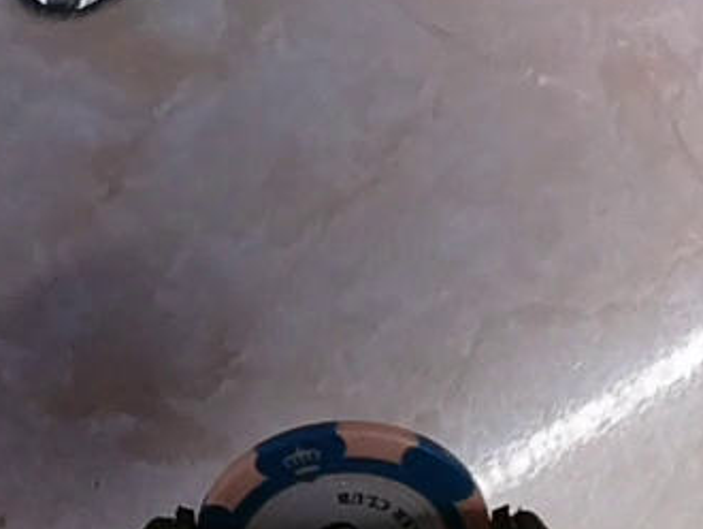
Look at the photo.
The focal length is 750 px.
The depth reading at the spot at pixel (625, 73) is 7.6 inches.
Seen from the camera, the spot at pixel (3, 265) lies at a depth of 7.3 inches.
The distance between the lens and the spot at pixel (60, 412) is 7.4 inches.
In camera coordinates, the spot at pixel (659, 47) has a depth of 7.7 inches.
